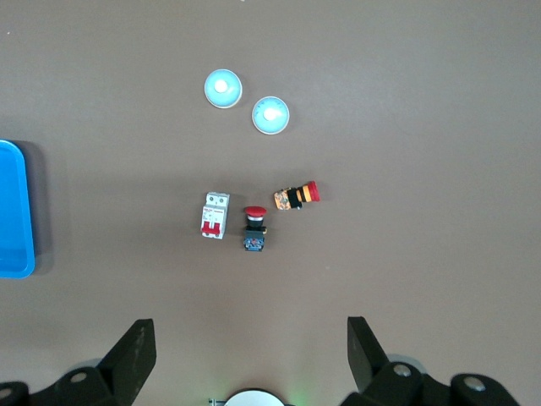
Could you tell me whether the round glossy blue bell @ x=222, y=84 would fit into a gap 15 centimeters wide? Yes.
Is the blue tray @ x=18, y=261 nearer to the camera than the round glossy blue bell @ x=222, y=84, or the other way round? The round glossy blue bell.
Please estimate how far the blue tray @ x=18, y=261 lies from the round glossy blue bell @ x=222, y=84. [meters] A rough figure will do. 0.53 meters.
